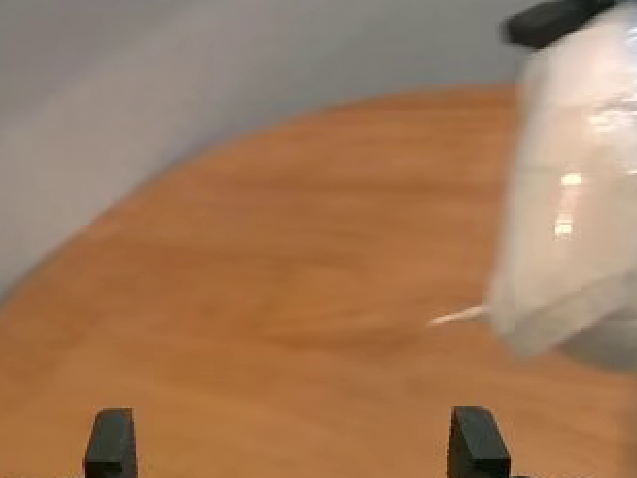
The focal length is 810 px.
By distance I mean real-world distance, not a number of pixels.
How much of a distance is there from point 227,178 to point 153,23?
0.510 ft

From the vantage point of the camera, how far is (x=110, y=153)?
27.90 inches

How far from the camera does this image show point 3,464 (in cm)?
50.2

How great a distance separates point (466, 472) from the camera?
0.523 ft

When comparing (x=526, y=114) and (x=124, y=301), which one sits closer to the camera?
(x=526, y=114)

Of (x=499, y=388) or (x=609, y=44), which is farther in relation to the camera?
(x=499, y=388)

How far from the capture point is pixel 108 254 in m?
0.662

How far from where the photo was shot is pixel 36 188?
0.664m

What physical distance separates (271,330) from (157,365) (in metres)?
0.080

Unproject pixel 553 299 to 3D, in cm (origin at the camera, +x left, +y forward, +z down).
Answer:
(-5.6, 20.2, 1.4)

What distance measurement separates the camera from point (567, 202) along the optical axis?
0.209 meters

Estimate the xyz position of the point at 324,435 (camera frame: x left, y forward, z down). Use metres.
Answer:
(-0.003, 0.452, 0.108)

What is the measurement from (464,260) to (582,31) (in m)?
0.291

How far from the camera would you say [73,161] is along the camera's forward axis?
68.4 cm

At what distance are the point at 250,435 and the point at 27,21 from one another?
376 millimetres

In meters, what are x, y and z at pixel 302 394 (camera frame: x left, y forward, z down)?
(0.010, 0.481, 0.091)

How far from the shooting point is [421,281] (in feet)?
1.731

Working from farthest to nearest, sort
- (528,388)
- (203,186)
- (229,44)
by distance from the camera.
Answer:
(229,44)
(203,186)
(528,388)

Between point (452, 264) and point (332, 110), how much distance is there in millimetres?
258

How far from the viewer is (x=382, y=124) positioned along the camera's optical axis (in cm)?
69.3

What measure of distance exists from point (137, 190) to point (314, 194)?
0.607 feet

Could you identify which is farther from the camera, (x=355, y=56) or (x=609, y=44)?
(x=355, y=56)

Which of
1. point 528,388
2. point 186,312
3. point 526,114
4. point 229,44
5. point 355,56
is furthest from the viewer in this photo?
point 355,56
